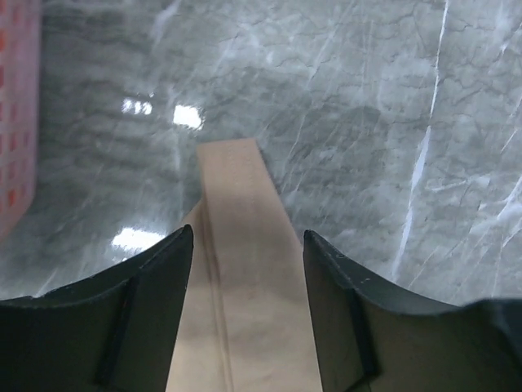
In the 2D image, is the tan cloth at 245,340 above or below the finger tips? below
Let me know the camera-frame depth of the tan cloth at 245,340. approximately 178 mm
